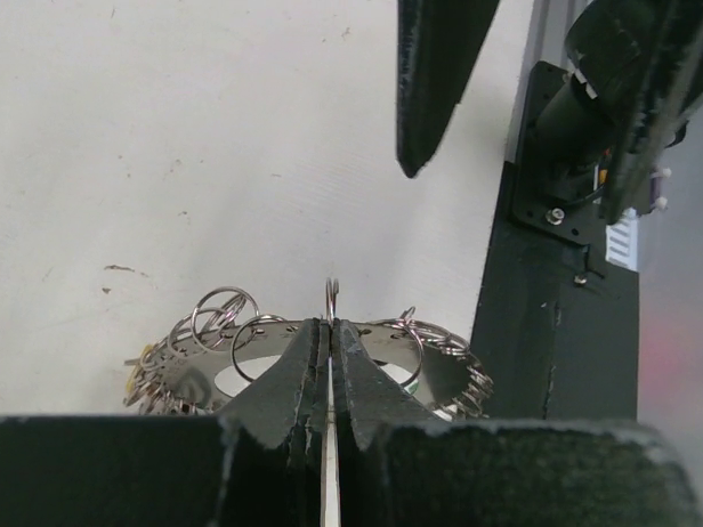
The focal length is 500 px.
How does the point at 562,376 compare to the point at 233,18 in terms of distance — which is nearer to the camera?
the point at 562,376

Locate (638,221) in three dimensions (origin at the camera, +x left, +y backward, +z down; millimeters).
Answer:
(-247, -432, -36)

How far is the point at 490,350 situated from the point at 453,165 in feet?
0.506

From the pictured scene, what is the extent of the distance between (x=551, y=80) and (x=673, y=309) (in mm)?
229

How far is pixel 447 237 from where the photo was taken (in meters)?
0.378

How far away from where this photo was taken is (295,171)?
370mm

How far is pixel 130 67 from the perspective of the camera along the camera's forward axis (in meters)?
0.371

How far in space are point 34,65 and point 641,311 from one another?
0.495 m

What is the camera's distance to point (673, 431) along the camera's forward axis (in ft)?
1.153

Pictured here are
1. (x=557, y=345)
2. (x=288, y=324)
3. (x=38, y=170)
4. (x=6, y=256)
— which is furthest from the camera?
(x=557, y=345)

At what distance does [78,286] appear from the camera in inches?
11.70

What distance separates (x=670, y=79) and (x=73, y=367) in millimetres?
301

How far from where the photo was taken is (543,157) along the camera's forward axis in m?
0.420

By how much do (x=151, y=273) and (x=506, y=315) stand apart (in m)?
0.245

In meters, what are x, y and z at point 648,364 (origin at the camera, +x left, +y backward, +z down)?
(-0.221, -0.371, 0.075)

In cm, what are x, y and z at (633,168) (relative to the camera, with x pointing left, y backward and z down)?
(-6.2, -10.9, -2.1)

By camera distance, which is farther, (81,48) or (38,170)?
(81,48)

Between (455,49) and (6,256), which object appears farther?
(6,256)

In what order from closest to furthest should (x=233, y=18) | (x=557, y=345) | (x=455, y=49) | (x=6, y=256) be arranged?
(x=455, y=49)
(x=6, y=256)
(x=557, y=345)
(x=233, y=18)

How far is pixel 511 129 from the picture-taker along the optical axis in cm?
44.3

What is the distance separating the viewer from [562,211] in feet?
1.322

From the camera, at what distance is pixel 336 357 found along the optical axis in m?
0.110
